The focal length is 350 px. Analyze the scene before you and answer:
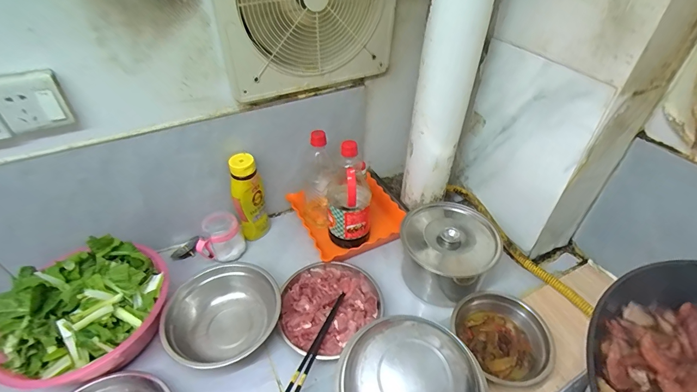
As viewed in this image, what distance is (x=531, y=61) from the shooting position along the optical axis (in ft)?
2.179

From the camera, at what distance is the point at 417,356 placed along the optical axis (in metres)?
0.536

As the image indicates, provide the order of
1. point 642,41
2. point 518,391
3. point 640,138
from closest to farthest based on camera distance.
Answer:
1. point 642,41
2. point 518,391
3. point 640,138

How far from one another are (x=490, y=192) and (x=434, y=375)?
1.617ft

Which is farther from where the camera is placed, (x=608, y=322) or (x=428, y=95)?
(x=428, y=95)

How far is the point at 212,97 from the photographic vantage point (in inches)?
27.12

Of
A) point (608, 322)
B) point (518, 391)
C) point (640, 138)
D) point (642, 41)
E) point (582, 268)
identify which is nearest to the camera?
point (608, 322)

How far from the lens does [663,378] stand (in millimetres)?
378

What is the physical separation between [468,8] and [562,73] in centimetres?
20.1

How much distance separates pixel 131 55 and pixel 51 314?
1.502 ft

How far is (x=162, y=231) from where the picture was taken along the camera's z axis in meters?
0.843

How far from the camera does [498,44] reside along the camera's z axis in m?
0.723

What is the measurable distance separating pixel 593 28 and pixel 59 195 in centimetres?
98.8

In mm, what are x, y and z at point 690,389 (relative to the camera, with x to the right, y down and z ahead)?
(362, 205, 376)

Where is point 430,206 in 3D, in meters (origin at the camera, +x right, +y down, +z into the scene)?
(0.187, 0.023, 0.805)

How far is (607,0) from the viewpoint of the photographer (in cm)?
52.9

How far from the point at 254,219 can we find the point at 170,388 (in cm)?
37.5

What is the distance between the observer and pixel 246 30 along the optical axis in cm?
65.1

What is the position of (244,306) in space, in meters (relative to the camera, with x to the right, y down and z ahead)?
(-0.218, 0.232, 0.744)

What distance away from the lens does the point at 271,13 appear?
0.646m

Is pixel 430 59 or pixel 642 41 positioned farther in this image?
pixel 430 59

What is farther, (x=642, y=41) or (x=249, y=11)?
(x=249, y=11)

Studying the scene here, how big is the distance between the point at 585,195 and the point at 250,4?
2.477ft
